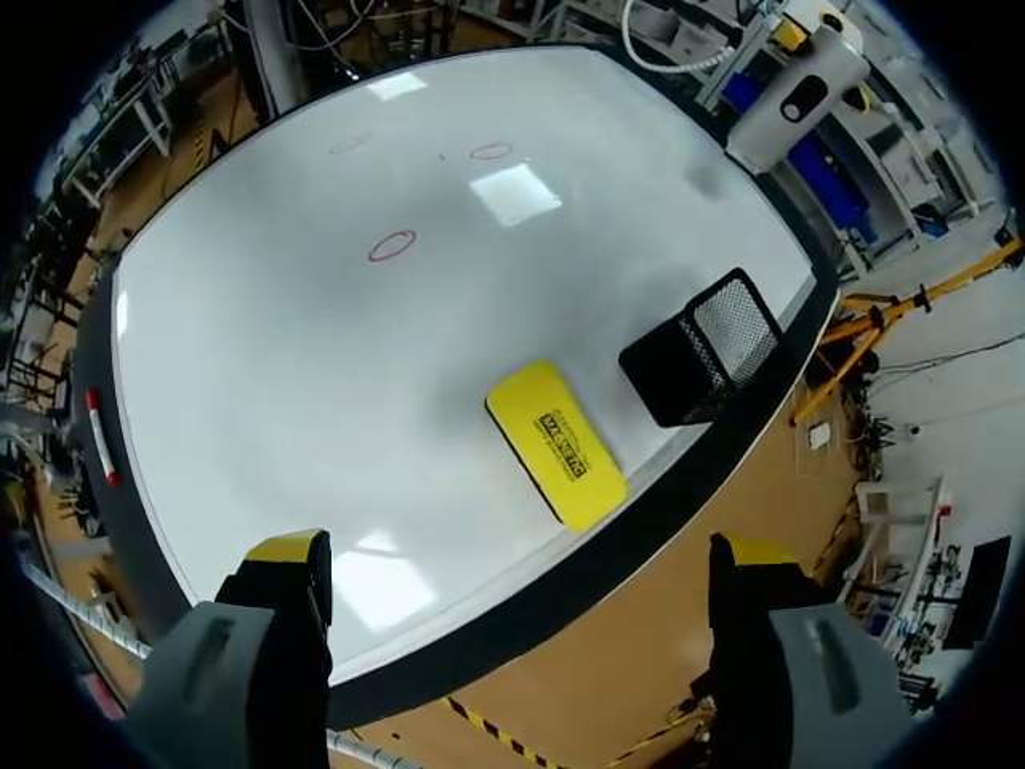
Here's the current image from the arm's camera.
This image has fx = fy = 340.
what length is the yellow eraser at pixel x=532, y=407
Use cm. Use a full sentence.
Lengthwise, the yellow eraser at pixel x=532, y=407 comes in at around 10.9 cm.
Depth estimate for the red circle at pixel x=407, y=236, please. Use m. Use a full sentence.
The red circle at pixel x=407, y=236 has a depth from the camera of 0.245 m.
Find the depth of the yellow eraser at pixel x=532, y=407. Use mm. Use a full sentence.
The range from the camera to the yellow eraser at pixel x=532, y=407 is 212 mm.
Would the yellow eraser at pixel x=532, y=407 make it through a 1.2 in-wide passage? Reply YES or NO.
NO
